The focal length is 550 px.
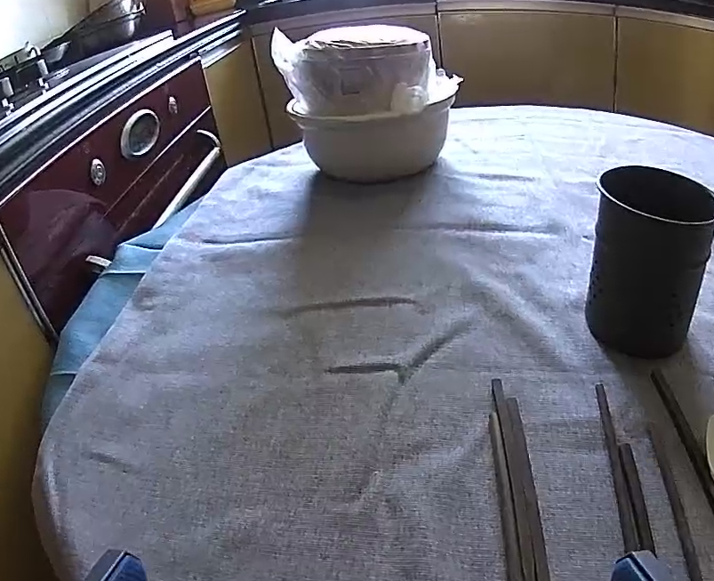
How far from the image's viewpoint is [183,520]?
0.267 metres

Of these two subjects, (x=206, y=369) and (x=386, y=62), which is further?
(x=386, y=62)

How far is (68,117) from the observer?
48.7 centimetres

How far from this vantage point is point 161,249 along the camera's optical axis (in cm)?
52.5

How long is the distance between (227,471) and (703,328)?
0.336 metres

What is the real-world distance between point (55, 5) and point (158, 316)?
4.487 feet

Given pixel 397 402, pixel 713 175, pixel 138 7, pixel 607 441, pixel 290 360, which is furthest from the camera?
pixel 138 7

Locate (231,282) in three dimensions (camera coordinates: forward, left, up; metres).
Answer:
(0.456, 0.106, 0.009)

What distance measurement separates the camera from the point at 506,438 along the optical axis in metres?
0.283

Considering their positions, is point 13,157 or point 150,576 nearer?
point 150,576

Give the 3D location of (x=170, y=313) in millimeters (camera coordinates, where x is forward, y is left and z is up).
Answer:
(432, 153, -15)

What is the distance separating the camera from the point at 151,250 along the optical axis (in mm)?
517

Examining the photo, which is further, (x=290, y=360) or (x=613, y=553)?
(x=290, y=360)

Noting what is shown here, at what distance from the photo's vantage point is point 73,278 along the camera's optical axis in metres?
0.487

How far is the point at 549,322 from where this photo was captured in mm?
359

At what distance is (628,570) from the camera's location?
0.297 feet

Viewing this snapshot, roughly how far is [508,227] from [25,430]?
0.451m

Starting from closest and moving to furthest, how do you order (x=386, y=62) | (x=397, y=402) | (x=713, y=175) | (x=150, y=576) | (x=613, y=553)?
1. (x=613, y=553)
2. (x=150, y=576)
3. (x=397, y=402)
4. (x=386, y=62)
5. (x=713, y=175)

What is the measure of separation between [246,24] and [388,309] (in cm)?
103.8

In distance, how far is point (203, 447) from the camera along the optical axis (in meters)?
0.308

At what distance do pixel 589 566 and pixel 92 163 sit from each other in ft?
1.887

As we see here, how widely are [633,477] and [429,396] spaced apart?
128mm

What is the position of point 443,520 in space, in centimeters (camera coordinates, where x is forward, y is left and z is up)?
(24.6, -4.2, -11.1)
